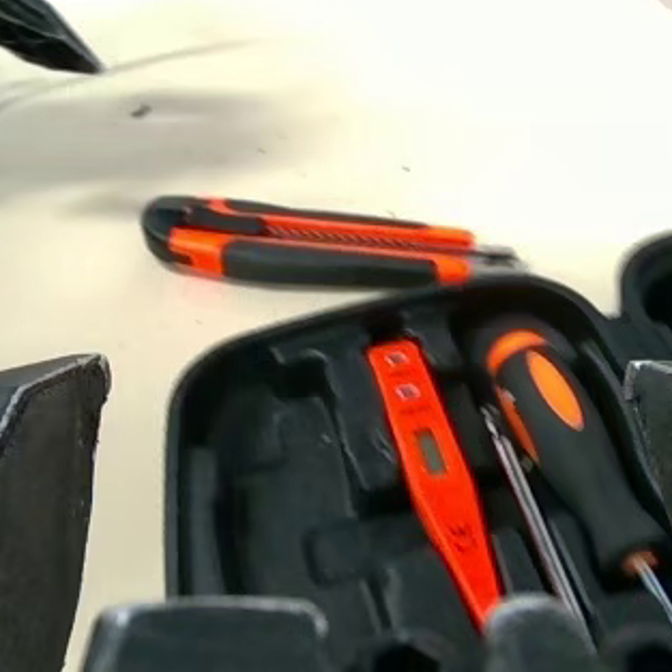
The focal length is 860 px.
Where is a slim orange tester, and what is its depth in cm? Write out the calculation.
Pixel: (428, 469)
Edge pixels: (408, 493), (468, 469)
Size in pixels = sqrt((468 - 408)^2 + (493 - 469)^2) = 65 px
Physical size: about 1.8 cm
Distance from the camera = focal length * physical size / size in pixels = 860 * 1.8 / 65 = 23.8 cm
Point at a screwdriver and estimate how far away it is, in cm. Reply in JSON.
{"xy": [561, 439], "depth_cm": 24.0}
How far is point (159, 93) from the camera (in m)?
0.45
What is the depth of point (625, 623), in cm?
20.2
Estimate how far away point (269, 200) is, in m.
0.37
